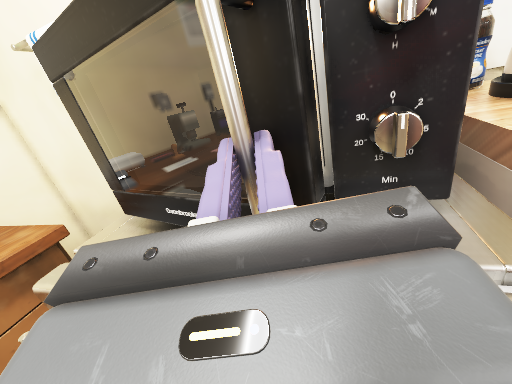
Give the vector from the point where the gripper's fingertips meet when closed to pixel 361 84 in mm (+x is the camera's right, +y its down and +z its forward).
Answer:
(101, -66, 47)

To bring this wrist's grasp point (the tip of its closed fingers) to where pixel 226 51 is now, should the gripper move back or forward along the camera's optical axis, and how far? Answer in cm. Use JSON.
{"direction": "back", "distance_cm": 4.2}

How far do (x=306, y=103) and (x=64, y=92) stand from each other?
1.069 ft

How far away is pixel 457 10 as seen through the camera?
6.28 inches

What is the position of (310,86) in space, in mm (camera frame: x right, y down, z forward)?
(37, -72, 149)

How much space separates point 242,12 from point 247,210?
15.2cm

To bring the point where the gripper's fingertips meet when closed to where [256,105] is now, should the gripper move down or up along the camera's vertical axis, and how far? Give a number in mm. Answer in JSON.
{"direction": "up", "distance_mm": 31}

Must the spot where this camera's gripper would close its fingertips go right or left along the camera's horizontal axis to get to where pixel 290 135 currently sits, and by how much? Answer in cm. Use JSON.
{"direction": "right", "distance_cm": 3.0}

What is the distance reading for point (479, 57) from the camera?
418 mm

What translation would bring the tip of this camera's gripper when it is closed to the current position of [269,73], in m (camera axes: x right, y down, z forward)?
(0.015, -0.046, -0.008)

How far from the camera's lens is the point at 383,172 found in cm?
22.7

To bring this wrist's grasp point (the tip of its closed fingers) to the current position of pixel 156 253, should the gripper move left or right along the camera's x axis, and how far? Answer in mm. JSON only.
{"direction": "left", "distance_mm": 24}

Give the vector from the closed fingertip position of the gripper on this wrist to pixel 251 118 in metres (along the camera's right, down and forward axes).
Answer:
(0.003, -0.024, 0.014)

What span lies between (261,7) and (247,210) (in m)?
0.154

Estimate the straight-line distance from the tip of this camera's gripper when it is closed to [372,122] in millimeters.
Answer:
130

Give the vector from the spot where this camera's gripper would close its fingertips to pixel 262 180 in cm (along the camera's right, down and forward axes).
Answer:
(0.9, 2.5, -4.7)

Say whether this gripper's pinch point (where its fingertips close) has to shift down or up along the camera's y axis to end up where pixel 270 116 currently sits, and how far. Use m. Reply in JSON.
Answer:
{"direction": "up", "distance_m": 0.023}

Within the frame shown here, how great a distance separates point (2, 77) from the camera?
90.8 centimetres

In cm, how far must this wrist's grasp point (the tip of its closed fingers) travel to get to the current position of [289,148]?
3.2

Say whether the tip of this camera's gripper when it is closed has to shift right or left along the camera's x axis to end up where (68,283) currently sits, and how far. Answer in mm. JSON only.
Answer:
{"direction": "left", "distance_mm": 50}
